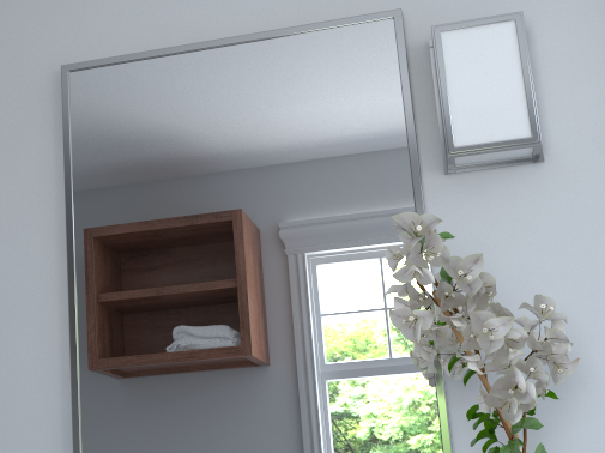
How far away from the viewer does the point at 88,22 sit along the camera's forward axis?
220 cm

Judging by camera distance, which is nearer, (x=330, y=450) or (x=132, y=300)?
(x=330, y=450)

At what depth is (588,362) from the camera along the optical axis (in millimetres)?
1889

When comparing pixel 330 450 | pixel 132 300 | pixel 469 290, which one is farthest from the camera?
pixel 132 300

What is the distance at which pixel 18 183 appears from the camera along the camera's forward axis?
7.03 feet

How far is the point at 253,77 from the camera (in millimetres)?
2082

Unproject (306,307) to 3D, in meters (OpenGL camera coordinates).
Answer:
(0.01, -0.15, -1.96)

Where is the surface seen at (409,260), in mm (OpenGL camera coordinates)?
(153, -50, -1570)

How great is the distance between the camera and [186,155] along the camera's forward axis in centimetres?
207

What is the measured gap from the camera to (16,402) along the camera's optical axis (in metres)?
2.03

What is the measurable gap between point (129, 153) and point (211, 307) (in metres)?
0.36

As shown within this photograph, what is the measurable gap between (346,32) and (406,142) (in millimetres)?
250

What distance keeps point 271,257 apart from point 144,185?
296mm

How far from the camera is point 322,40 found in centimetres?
208

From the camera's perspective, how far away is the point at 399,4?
2098 mm

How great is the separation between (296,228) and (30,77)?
0.67 m

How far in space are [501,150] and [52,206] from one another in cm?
88

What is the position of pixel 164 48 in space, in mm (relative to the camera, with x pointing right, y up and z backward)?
(-277, 358, -2124)

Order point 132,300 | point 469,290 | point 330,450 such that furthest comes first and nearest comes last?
point 132,300 > point 330,450 > point 469,290

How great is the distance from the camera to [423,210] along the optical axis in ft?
6.45

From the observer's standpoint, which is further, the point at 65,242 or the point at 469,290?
the point at 65,242

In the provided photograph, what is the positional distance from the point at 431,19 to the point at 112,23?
651 mm

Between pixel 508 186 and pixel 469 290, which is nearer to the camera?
pixel 469 290
